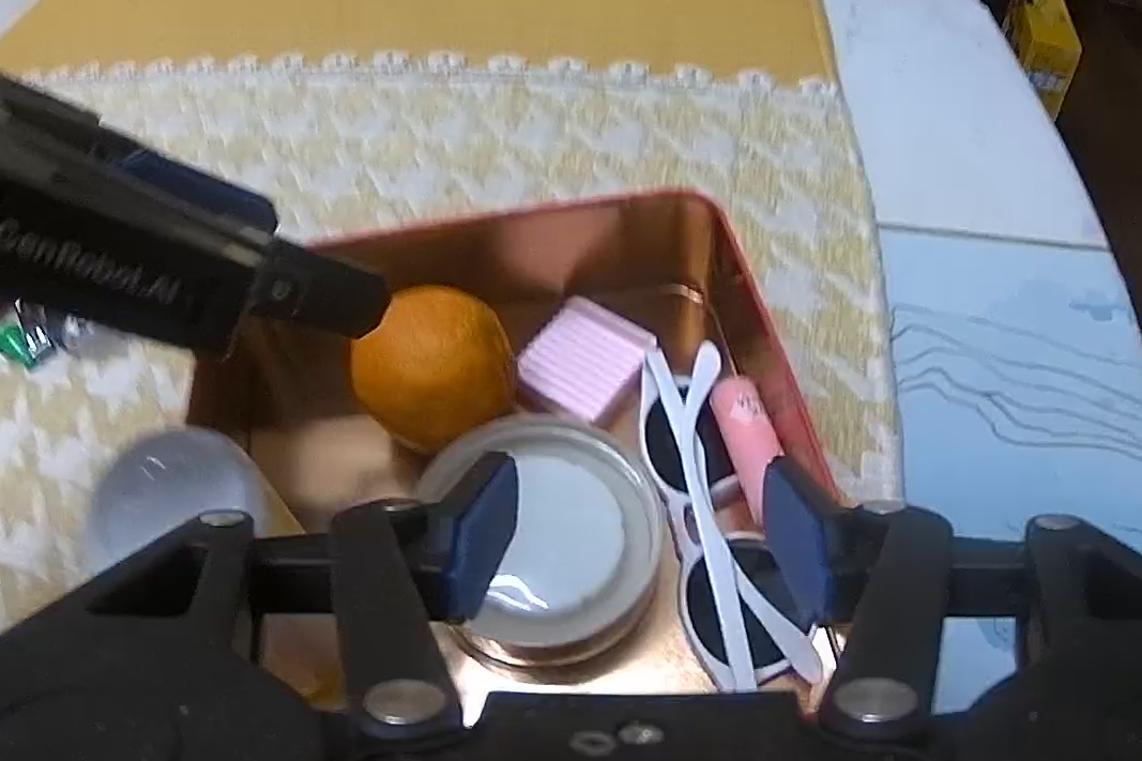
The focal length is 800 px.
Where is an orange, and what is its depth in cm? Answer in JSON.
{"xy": [431, 369], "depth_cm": 23.8}
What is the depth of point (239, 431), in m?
0.249
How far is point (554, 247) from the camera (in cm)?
28.6
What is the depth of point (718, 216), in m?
0.270
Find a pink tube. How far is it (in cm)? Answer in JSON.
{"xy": [734, 398], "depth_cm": 26.1}
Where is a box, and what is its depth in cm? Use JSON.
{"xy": [1037, 27], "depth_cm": 135.4}
